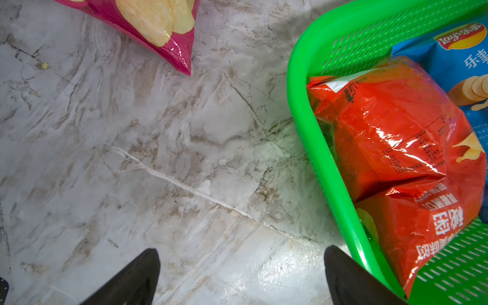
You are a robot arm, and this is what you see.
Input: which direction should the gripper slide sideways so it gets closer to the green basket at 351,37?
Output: right
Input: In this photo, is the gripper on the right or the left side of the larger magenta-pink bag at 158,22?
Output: right
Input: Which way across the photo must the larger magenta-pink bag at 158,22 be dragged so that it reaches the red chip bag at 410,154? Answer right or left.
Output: right
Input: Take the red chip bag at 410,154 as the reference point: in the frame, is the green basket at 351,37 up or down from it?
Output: up
